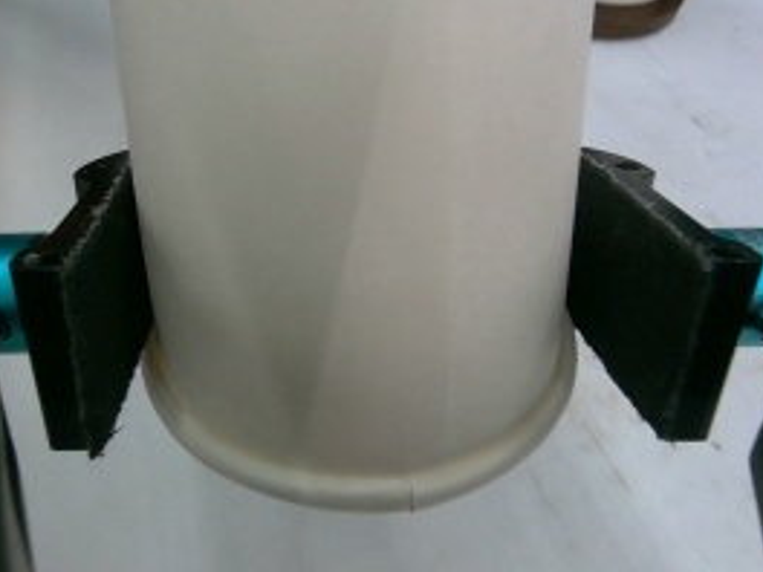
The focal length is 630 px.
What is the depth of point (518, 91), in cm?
7.3
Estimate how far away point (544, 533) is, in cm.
16.2
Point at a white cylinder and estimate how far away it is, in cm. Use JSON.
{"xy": [351, 15], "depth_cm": 6.5}
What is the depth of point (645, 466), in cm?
17.4
